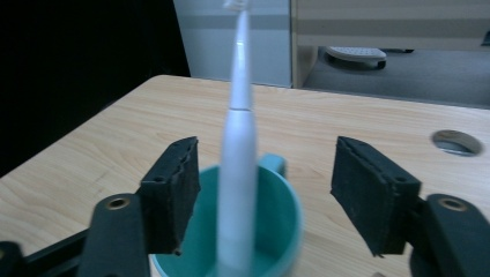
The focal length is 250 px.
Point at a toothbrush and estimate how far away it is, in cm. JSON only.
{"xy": [239, 173], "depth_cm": 15.1}
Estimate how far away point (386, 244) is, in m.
0.07
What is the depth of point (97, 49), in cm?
108.8
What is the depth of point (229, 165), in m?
0.15
